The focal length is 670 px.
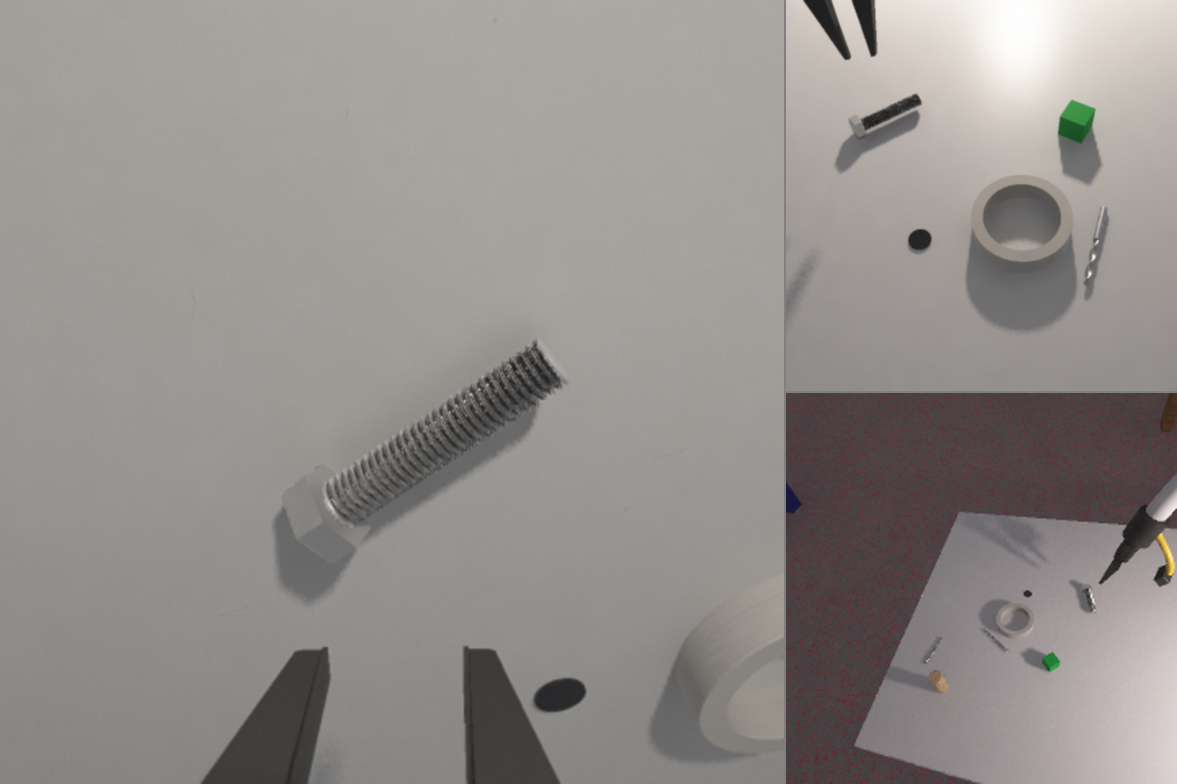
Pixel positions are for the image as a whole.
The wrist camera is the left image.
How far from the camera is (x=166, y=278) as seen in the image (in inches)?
6.66

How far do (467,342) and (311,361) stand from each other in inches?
1.72

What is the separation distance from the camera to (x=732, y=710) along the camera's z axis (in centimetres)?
29.5

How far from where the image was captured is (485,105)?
151 mm

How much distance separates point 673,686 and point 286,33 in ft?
1.00

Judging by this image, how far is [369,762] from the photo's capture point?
1.015 feet

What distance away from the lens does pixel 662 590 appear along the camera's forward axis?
0.849 ft

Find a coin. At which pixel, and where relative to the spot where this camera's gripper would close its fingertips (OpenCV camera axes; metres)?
(559, 694), offset (0.073, 0.084, 0.169)

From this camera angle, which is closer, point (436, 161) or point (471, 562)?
point (436, 161)

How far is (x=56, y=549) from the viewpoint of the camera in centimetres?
21.7

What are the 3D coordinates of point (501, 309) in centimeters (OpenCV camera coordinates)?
(3.0, -2.3, 18.1)

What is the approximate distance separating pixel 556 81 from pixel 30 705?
0.905ft

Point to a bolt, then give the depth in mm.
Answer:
(415, 453), 184 mm

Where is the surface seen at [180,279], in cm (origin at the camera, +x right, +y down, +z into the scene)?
(-5.2, -2.8, 17.0)

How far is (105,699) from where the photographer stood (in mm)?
263

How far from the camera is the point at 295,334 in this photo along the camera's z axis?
0.18 m

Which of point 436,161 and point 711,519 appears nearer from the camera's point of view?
point 436,161

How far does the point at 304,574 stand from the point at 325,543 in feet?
0.16
